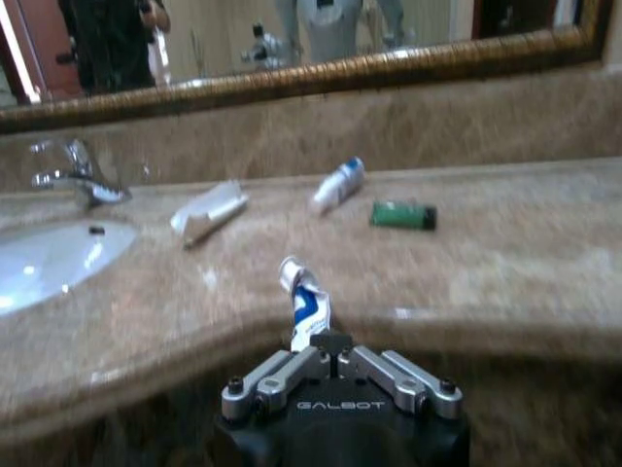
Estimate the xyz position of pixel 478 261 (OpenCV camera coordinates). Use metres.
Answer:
(0.204, 0.022, 0.392)

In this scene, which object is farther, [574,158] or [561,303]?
[574,158]

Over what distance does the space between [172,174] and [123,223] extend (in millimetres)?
142

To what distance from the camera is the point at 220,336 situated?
0.362 metres

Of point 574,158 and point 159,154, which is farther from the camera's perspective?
point 159,154

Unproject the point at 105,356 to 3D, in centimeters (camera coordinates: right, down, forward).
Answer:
(-22.7, 9.7, 34.4)

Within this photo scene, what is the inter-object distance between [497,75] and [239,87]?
501 mm

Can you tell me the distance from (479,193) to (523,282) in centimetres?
20.8

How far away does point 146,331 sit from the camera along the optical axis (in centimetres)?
36.8

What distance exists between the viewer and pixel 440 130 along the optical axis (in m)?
0.618

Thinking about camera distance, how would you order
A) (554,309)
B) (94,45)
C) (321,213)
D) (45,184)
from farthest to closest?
(94,45) > (45,184) > (321,213) > (554,309)

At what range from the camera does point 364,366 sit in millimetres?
160

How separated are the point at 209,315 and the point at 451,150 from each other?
0.505 m

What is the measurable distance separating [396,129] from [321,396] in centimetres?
56.9

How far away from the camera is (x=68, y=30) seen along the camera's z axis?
1.449 meters

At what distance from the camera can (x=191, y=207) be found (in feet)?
1.733

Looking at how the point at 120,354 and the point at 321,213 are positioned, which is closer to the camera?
the point at 120,354

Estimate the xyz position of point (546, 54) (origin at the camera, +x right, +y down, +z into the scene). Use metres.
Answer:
(0.402, -0.237, 0.544)

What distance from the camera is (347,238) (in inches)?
18.82

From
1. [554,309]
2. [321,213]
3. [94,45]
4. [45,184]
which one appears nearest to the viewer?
[554,309]

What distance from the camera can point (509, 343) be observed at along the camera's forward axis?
0.326 meters

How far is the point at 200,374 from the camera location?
1.196ft

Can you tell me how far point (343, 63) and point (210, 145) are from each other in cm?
33.3
